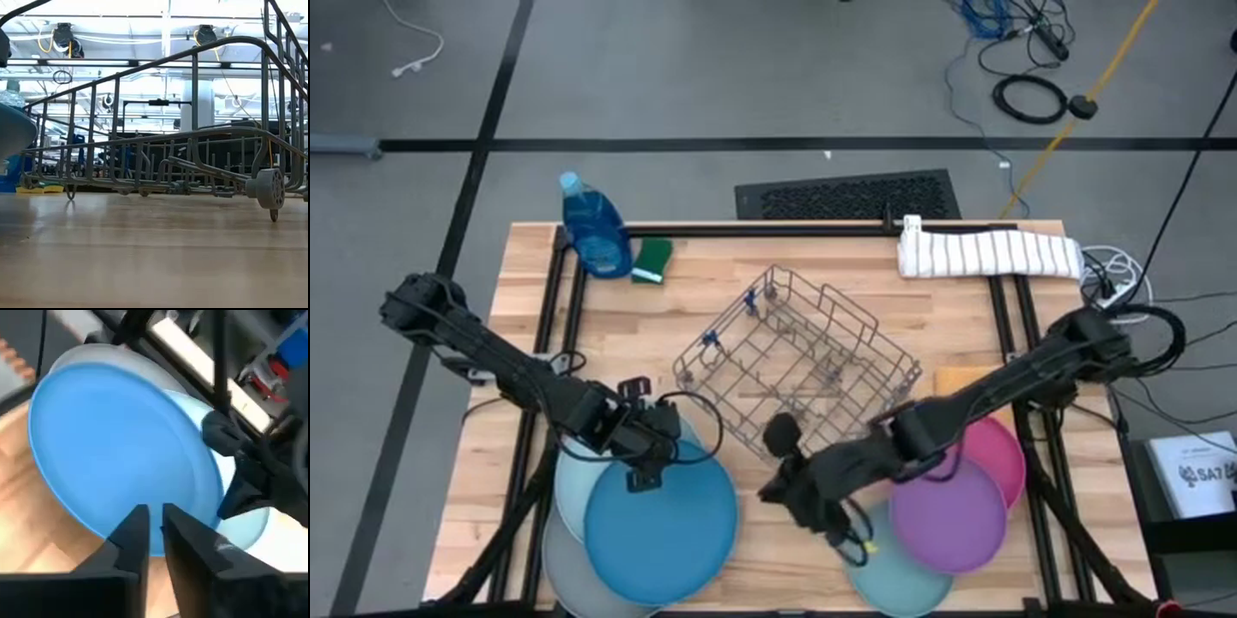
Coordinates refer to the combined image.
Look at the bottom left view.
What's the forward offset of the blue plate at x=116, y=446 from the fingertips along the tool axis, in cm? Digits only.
22.0
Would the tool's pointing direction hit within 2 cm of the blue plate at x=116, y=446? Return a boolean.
False
